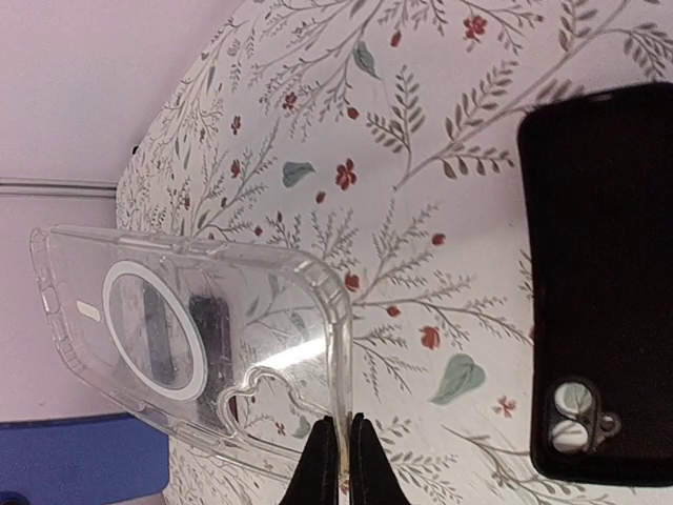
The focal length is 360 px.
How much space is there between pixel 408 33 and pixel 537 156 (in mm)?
102

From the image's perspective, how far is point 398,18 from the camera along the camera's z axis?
171 mm

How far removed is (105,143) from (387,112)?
0.563 metres

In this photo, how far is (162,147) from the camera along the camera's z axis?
1.401 feet

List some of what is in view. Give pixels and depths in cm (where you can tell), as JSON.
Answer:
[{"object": "table", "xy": [442, 189], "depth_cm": 16.0}, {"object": "clear case", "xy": [189, 337]}]

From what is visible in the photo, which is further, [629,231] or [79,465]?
[79,465]

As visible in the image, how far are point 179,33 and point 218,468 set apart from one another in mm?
504

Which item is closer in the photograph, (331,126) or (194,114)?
(331,126)

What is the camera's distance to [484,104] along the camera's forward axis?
0.469 feet

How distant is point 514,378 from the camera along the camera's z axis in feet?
0.443

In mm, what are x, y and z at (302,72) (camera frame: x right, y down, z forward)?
(-25, -124, 227)

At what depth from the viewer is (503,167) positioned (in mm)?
139

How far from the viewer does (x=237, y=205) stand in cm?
28.4

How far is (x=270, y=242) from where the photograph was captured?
0.825 feet

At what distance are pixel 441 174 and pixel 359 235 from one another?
58 millimetres

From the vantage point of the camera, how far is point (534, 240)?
0.125 m

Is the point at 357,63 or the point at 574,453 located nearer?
the point at 574,453

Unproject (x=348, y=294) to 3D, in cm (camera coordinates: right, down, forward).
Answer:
(0.6, 2.4, 20.0)
